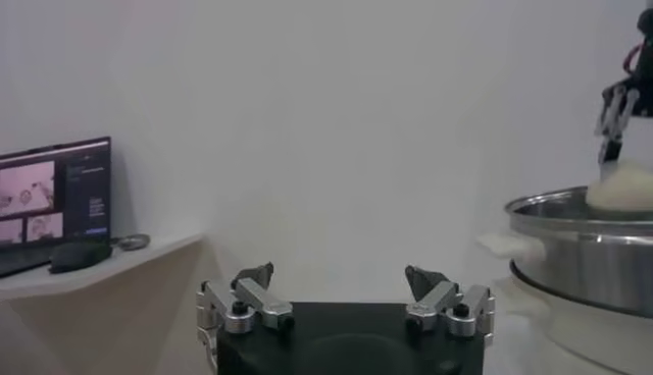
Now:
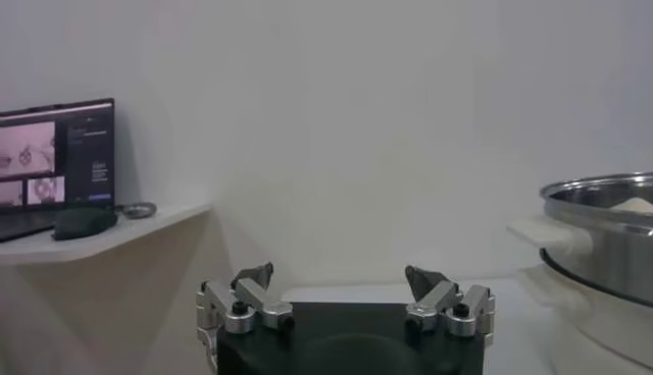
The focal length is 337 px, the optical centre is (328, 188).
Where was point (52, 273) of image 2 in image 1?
[49, 309]
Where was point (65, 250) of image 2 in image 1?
[62, 282]
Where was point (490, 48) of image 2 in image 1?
[460, 74]
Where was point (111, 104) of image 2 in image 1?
[108, 142]
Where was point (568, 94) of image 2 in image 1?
[537, 113]
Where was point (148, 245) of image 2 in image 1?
[144, 276]
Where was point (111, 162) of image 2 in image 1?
[108, 197]
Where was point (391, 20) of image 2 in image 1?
[367, 54]
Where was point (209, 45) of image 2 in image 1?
[199, 83]
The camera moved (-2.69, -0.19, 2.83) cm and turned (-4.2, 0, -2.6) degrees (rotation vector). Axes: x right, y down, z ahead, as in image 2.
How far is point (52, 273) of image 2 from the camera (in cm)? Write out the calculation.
In image 1: (49, 309)
Lens distortion: small
Without the rotation = (49, 309) rotated by (4.2, 0, 2.6) degrees = (51, 269)
Shift in y = 269 - 273 = -4 px, too small to triangulate
Depth by eye ~ 85.9 cm
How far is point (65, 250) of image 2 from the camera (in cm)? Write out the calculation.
In image 1: (62, 282)
Lens distortion: small
Without the rotation = (62, 282) rotated by (4.2, 0, 2.6) degrees = (63, 244)
Shift in y = 244 - 250 = -6 px, too small to triangulate
Depth by eye ~ 42.5 cm
